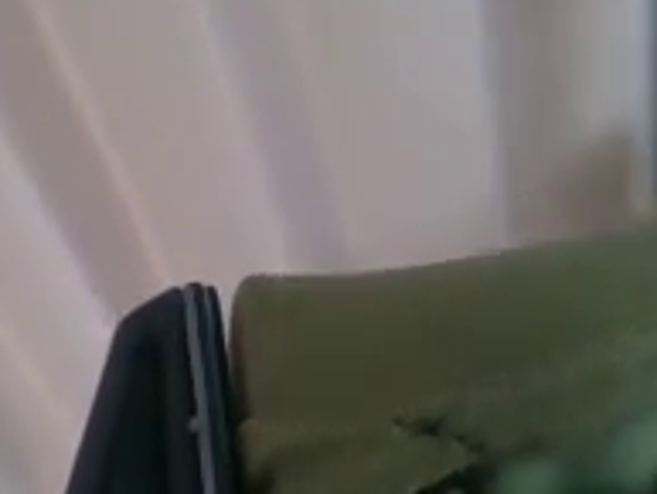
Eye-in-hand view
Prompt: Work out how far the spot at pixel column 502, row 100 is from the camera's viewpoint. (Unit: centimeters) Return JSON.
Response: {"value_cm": 106.7}

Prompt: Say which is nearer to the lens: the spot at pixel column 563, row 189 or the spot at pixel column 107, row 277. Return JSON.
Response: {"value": "spot at pixel column 107, row 277"}

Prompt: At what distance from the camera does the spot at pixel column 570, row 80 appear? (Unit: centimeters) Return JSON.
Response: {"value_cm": 111.0}

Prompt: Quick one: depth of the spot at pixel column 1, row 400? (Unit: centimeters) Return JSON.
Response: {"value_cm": 99.3}

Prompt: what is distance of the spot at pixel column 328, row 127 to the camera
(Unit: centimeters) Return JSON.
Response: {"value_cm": 100.9}

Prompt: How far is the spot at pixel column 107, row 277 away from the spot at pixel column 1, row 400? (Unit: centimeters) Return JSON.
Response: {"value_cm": 16.4}

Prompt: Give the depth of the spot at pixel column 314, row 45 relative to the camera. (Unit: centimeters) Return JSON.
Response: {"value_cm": 95.7}

